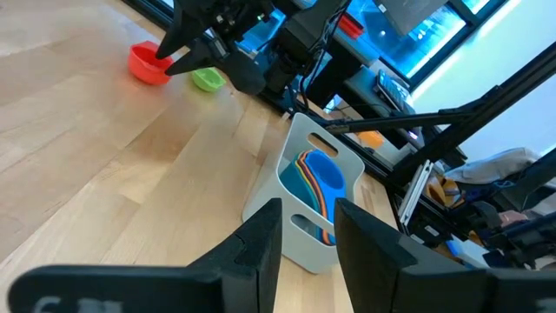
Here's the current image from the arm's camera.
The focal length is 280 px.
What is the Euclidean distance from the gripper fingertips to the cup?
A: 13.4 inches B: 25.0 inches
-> A
